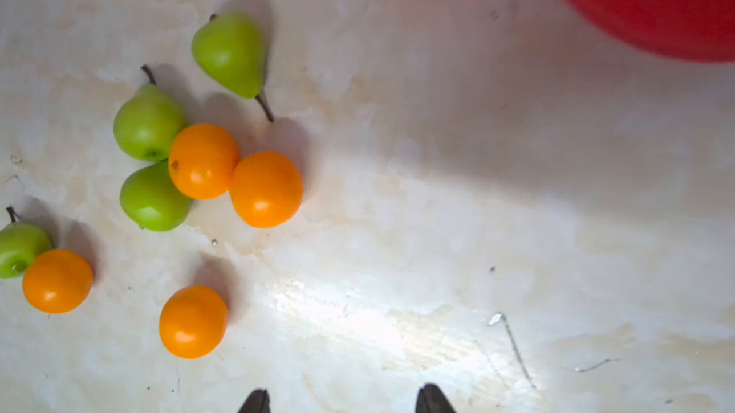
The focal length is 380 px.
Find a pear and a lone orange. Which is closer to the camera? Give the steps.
Pear: at (16, 249), depth ≈ 21.5 cm
Lone orange: at (193, 321), depth ≈ 18.5 cm
Comparison: 18.5 < 21.5
Answer: lone orange
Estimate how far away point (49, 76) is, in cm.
22.0
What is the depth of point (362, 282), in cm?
18.6
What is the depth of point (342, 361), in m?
0.195
